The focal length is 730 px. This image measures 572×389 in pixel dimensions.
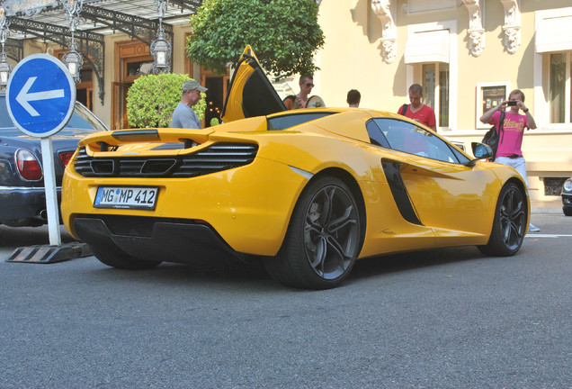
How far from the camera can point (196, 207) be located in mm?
4082

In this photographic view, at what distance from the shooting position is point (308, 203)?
4234mm

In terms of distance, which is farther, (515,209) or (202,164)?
(515,209)

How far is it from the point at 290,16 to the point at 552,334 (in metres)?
14.5

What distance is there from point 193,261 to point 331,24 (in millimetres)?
16978

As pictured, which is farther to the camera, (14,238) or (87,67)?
(87,67)

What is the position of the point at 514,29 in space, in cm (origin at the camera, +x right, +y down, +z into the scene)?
(565, -408, 1802)

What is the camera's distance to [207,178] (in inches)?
160

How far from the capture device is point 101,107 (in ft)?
95.9

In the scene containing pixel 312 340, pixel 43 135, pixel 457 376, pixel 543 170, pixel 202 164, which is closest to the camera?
pixel 457 376

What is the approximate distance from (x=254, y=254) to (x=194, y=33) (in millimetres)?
14905

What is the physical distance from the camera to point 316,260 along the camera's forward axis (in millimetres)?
4352

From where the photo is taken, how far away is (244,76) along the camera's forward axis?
593 centimetres

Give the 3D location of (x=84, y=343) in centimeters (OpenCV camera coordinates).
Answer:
(-86, 64, 312)

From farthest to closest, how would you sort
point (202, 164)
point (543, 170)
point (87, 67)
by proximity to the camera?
point (87, 67)
point (543, 170)
point (202, 164)

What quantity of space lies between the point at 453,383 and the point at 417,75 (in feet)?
57.8

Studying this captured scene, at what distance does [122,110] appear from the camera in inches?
1145

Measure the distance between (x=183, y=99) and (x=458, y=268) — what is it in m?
3.87

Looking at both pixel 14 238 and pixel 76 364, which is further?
pixel 14 238

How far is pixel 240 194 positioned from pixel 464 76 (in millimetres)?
15855

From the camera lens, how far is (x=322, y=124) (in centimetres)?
472

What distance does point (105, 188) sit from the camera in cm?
453

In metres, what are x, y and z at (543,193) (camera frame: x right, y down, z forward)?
(6.25, -0.03, 17.69)
